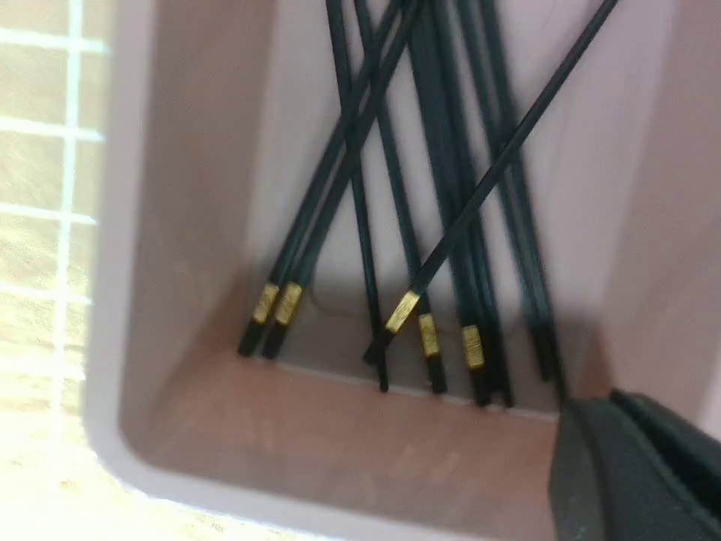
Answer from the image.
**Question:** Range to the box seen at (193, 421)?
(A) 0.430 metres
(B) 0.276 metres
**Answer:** B

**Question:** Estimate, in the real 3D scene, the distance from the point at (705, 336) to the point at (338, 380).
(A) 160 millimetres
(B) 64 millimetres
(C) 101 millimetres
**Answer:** A

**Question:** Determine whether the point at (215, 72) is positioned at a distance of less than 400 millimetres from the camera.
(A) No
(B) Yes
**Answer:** B

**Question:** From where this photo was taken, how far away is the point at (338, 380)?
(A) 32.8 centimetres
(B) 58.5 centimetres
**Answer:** A

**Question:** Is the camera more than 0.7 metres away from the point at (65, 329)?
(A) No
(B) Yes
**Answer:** A

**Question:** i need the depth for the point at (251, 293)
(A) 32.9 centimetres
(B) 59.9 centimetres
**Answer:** A

